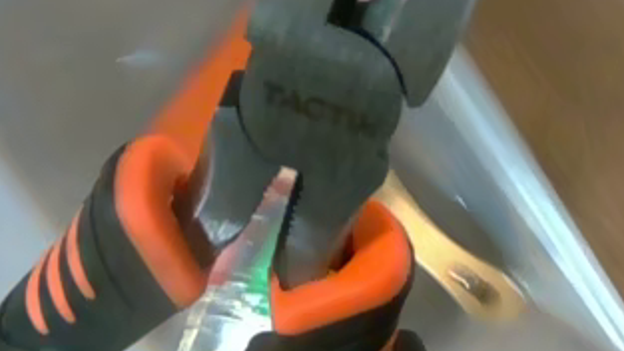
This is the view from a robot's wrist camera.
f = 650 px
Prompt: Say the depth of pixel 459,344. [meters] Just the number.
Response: 0.326

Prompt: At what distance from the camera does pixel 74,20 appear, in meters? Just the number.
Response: 0.287

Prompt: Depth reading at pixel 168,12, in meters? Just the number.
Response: 0.290

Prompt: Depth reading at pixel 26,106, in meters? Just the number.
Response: 0.291

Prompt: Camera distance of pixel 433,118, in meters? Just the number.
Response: 0.307

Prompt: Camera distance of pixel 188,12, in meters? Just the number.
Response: 0.291

